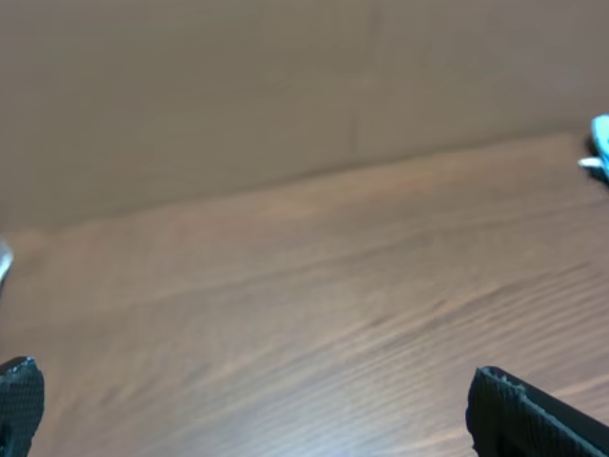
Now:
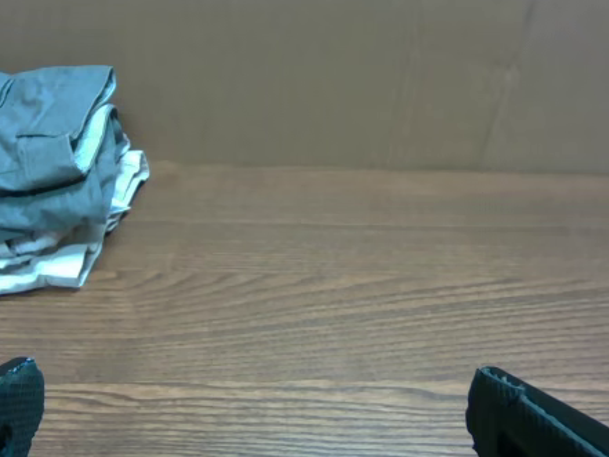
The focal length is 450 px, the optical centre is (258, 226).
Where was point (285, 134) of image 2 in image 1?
[151, 178]
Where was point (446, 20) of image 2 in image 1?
[294, 40]
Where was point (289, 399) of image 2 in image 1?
out of view
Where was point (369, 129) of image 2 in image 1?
[238, 154]
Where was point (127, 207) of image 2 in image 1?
out of view
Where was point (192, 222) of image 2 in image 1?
[67, 321]
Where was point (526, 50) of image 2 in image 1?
[378, 54]
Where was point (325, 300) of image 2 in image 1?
[211, 397]
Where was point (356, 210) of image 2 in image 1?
[236, 258]
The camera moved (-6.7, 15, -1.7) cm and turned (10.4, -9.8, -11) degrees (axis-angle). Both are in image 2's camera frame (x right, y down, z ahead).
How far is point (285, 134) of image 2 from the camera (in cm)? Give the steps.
Same point in image 1: (151, 178)
Lens distortion: small
With the camera's turn undone = (151, 178) rotated by (-10.4, 9.8, 11) degrees = (233, 248)
Disparity in y = 248 - 134 = 114 px
Pixels from centre = 248 - 226 = 22 px
Depth = (focal length * move down - pixels from centre * move ahead) / disparity = (450 * 15 - 22 * (-1.7)) / 114 = (6750 - (-37.4)) / 114 = 6787.4 / 114 = 59.5 cm
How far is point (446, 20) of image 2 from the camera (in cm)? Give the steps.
Same point in image 1: (294, 40)
Lens distortion: small
With the camera's turn undone = (294, 40) rotated by (-10.4, 9.8, 11) degrees = (396, 142)
Disparity in y = 142 - 20 = 122 px
Pixels from centre = 142 - 226 = -84 px
Depth = (focal length * move down - pixels from centre * move ahead) / disparity = (450 * 15 - (-84) * (-1.7)) / 122 = (6750 - 142.8) / 122 = 6607.2 / 122 = 54.2 cm
